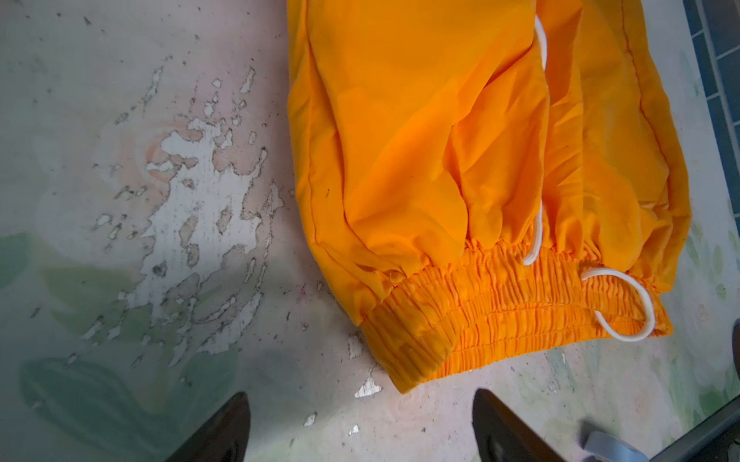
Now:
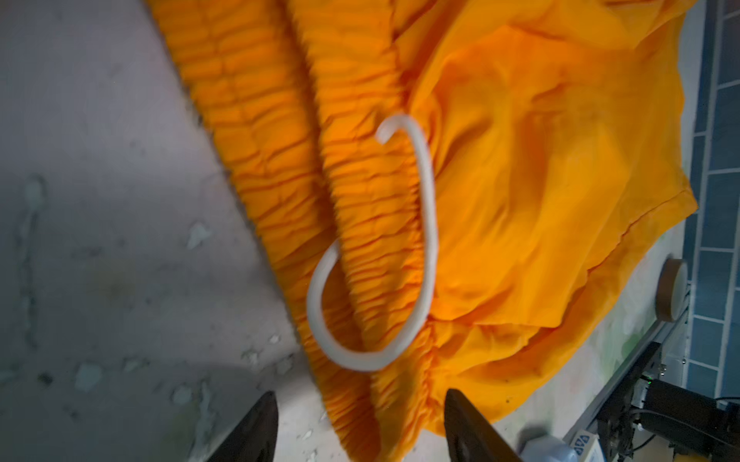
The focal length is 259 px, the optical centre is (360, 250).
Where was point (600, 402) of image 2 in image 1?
[686, 455]
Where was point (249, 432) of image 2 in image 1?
on the gripper
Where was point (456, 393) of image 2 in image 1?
on the gripper
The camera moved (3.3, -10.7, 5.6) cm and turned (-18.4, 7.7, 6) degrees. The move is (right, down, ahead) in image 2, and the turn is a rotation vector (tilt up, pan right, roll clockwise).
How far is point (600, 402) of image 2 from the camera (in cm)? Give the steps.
Same point in image 1: (686, 455)
Lens distortion: small, but non-square pixels can throw off triangulation
Estimated depth ~ 31.1 cm
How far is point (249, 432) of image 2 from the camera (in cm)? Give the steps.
Same point in image 1: it moves with the camera, so can't triangulate
Estimated depth ~ 7.3 cm
